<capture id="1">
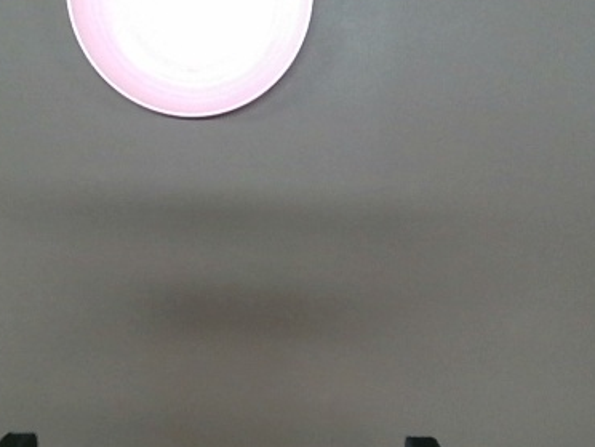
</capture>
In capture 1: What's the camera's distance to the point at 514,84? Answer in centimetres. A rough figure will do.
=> 54 cm
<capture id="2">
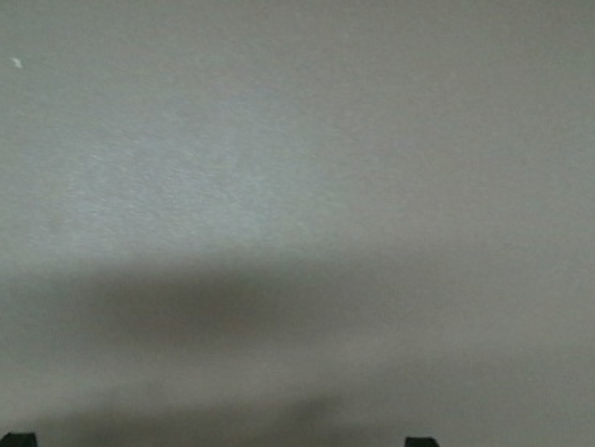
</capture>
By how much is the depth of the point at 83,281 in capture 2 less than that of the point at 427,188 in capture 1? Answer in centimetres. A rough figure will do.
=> 34 cm
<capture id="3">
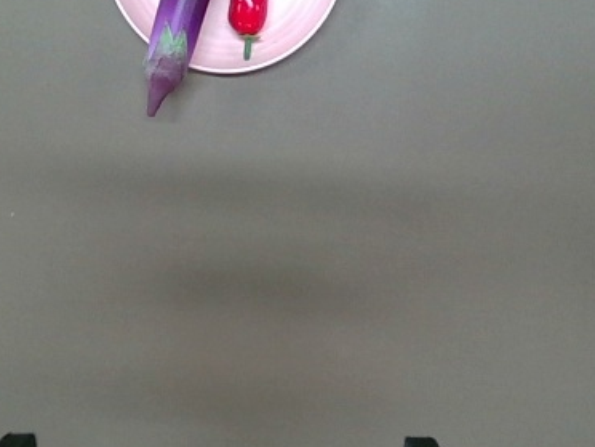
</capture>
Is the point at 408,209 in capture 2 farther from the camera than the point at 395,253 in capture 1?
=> nope
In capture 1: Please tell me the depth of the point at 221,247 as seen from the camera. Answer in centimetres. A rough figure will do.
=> 55 cm
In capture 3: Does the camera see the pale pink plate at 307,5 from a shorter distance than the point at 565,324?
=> yep
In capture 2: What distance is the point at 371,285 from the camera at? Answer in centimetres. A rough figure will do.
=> 23 cm
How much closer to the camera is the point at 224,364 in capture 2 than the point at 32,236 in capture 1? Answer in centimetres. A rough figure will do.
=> 32 cm
